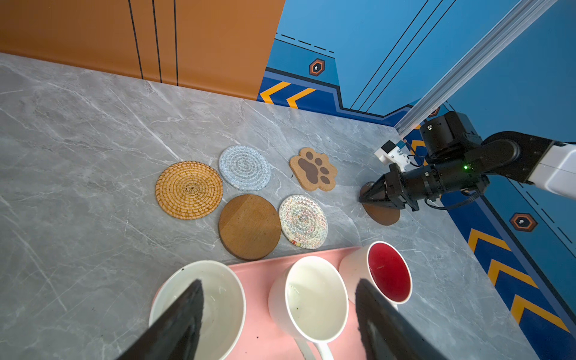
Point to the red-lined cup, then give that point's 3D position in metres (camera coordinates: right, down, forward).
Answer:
[389, 274], at (0.188, 0.158, 0.349)

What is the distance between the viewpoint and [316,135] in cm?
56.5

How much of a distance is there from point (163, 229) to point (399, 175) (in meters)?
0.426

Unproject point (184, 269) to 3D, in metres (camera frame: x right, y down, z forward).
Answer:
(-0.093, 0.084, 0.195)

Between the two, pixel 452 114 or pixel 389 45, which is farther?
pixel 389 45

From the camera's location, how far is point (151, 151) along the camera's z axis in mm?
364

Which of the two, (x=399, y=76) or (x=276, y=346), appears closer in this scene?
(x=276, y=346)

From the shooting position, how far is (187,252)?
11.79 inches

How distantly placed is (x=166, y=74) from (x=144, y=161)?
0.239m

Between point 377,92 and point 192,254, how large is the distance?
0.675 metres

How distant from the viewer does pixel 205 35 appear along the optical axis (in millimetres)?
429

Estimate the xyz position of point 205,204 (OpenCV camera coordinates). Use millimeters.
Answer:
(-129, 44, 345)

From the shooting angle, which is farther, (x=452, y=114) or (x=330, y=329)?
(x=452, y=114)

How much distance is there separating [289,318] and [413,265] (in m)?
0.371

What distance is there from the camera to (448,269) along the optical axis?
0.480 metres

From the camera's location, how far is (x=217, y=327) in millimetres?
240

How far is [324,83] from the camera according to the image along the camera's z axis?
0.585 metres

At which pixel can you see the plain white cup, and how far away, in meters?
(311, 299), 0.292 meters

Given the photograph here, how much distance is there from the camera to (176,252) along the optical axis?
29.5cm
